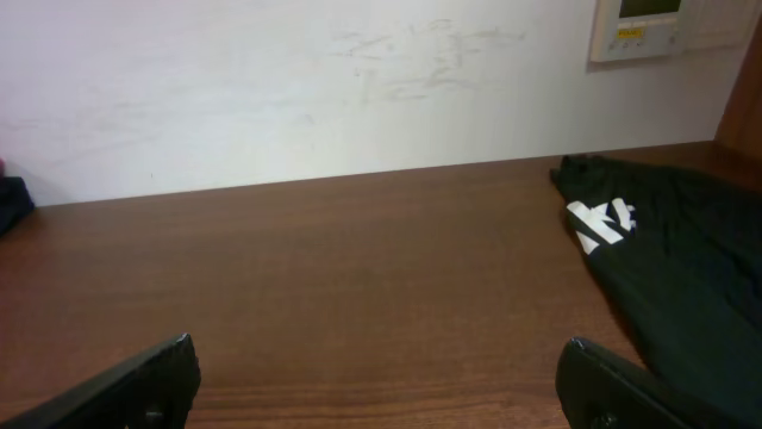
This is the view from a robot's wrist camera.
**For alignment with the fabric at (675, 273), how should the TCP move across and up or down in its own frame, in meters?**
right 0.273 m / down 0.125 m

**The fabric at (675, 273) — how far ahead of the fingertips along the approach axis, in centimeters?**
22.7 cm

